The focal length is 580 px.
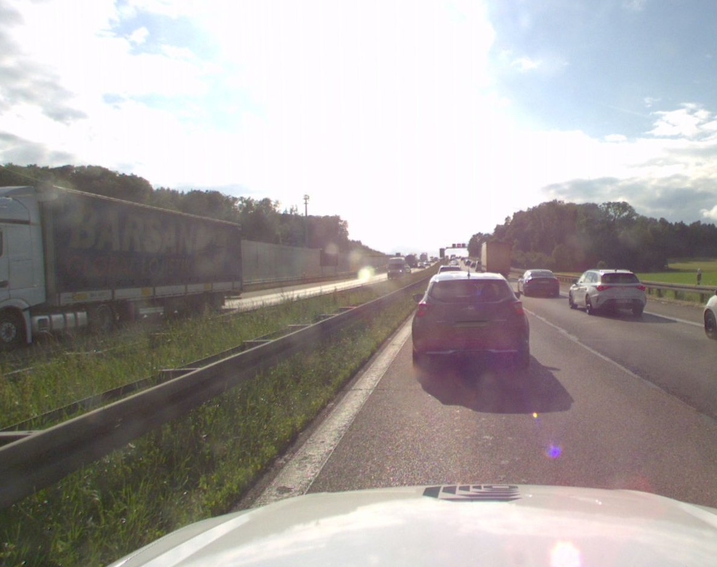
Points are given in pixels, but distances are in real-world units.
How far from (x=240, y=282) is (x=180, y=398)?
2496cm

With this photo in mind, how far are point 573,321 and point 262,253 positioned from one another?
217 ft

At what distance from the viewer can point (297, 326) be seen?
9.31 m

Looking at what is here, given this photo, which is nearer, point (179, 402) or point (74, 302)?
point (179, 402)

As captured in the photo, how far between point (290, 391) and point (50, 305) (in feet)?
39.8

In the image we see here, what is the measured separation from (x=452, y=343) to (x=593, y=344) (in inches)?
164

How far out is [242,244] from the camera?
30.0 m

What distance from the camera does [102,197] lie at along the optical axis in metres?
18.8

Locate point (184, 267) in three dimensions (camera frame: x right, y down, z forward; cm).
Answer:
(-633, -61, 2357)

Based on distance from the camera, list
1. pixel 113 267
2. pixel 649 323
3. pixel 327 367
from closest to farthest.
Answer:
1. pixel 327 367
2. pixel 649 323
3. pixel 113 267

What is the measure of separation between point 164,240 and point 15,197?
16.3 feet

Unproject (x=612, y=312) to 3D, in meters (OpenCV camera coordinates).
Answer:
(8.38, 0.96, 17.97)

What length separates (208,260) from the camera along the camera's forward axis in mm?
26028

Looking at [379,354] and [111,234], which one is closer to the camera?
[379,354]

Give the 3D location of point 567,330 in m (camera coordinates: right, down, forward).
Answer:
(5.00, 1.13, 13.21)

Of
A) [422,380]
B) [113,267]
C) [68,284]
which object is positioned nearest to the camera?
[422,380]

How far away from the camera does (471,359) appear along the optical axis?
9361 mm

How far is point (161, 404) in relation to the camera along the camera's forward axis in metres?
4.65

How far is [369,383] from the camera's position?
788 cm

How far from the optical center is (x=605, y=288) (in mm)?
16669

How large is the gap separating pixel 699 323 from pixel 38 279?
16816mm

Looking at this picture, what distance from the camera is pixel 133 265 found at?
20.3m

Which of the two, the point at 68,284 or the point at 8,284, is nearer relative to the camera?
the point at 8,284
